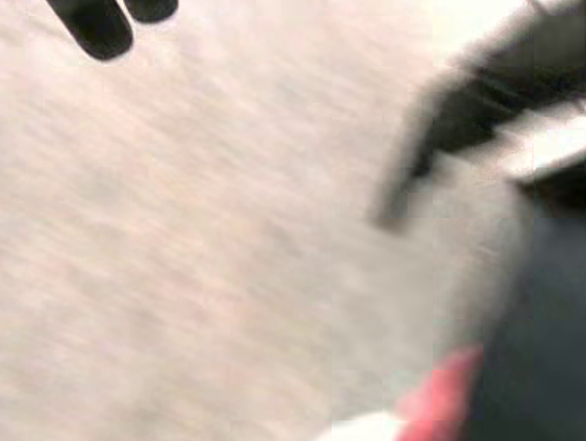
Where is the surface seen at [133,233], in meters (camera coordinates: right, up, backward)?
(-0.179, -0.014, -0.714)

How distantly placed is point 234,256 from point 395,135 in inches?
21.62

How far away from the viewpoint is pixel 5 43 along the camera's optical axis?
0.680 m

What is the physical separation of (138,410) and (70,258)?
0.169 meters

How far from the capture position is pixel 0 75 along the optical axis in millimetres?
663

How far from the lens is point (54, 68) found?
713mm

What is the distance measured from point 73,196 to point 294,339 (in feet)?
1.114

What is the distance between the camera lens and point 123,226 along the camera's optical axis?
0.709 m

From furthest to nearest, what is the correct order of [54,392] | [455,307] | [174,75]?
[455,307] > [174,75] > [54,392]

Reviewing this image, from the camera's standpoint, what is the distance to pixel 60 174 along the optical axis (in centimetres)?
67.4

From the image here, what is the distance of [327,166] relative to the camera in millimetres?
1028

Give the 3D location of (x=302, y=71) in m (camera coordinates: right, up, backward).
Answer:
(0.017, 0.258, -1.067)

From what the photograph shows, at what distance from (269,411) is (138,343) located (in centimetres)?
19.3

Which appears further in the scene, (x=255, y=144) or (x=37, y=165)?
(x=255, y=144)

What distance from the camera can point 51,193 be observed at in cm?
65.8

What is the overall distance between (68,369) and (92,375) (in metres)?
0.025

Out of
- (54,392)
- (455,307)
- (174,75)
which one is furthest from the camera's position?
(455,307)

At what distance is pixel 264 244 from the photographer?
0.858 m

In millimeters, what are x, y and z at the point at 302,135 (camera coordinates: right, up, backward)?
(17, 139, -1006)

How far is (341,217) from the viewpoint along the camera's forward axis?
39.57 inches

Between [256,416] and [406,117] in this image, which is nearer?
[256,416]

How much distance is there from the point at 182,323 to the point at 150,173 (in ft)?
0.607

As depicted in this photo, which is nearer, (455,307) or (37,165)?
(37,165)
